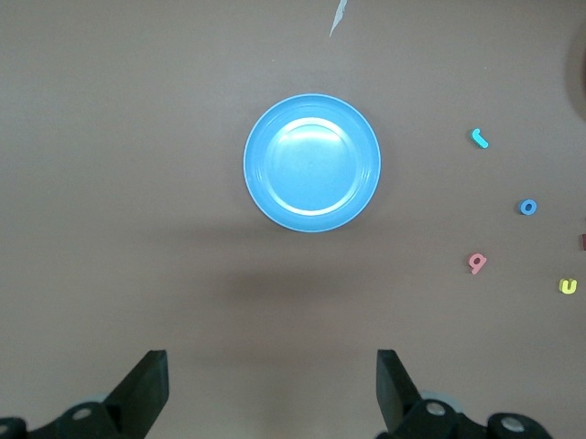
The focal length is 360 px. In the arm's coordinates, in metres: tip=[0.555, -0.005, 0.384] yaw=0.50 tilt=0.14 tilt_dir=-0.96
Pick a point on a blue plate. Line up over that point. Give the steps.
Blue plate: pixel (312, 153)
Spot straight below the gripper: (284, 209)
Gap right in the image ~ 0.044 m
Gap up in the image ~ 0.082 m
Image right, in the arm's axes = (cos(yaw), sin(yaw)) = (cos(0.50), sin(0.50)) = (0.878, 0.479)
Image up, in the arm's axes = (-sin(yaw), cos(yaw)) = (-0.479, 0.878)
Move = gap right * image right + gap up * image up = 0.044 * (0.878, 0.479) + 0.082 * (-0.479, 0.878) = (-0.001, 0.093) m
New position = tip + move = (0.555, -0.005) + (-0.001, 0.093) = (0.554, 0.088) m
Length of the move = sqrt((-0.001)**2 + 0.093**2) = 0.093 m
Lined up already (within 0.02 m)? 0.093 >= 0.02, so no
